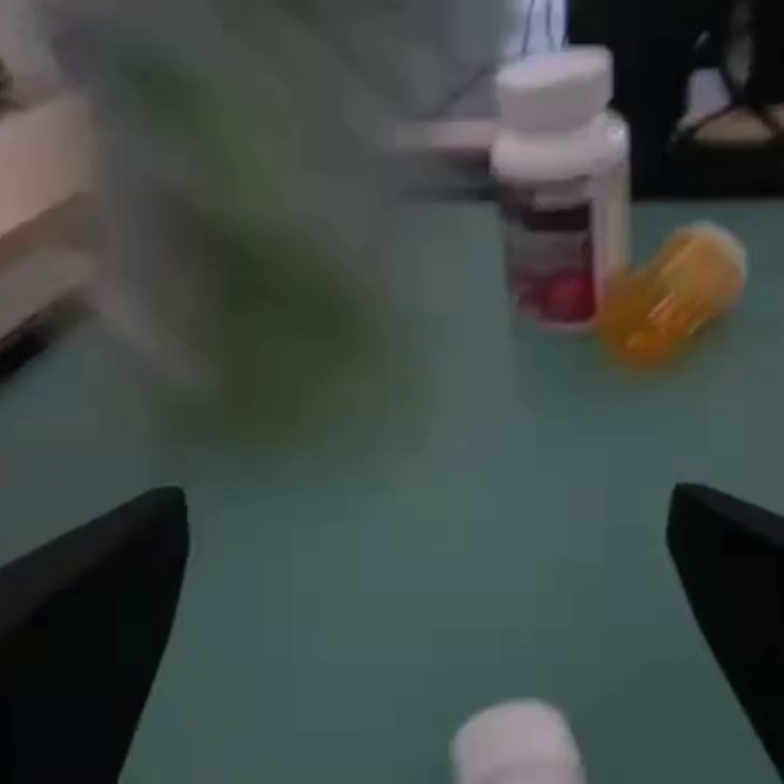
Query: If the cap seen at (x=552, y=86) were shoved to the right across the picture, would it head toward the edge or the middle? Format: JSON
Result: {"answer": "the edge"}
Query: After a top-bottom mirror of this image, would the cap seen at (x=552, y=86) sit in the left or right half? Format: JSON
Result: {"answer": "right"}
